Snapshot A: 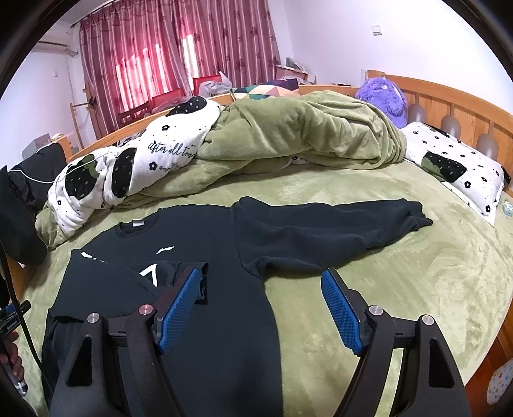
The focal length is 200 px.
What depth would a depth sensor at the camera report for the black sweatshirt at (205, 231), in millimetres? 429 millimetres
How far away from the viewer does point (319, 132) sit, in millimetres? 512 millimetres
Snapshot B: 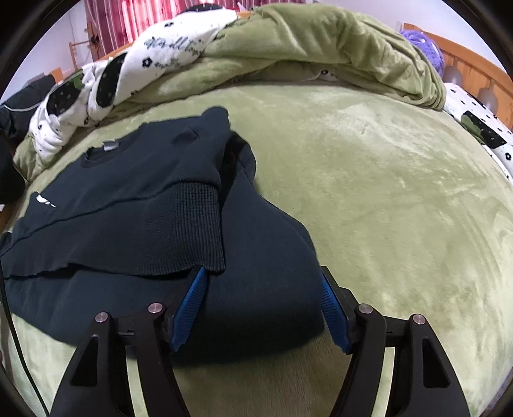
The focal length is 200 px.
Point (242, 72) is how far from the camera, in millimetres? 373 millimetres
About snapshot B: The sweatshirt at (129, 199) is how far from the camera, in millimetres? 144 millimetres
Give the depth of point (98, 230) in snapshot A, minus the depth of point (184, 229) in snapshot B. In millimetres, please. 403 millimetres
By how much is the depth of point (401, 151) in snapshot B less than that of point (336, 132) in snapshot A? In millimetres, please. 299 millimetres
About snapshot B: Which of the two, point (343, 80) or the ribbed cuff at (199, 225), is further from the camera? Point (343, 80)
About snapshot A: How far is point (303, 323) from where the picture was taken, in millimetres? 253 millimetres
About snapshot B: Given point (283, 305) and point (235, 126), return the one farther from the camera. Point (235, 126)
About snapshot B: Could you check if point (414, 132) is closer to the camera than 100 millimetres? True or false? False
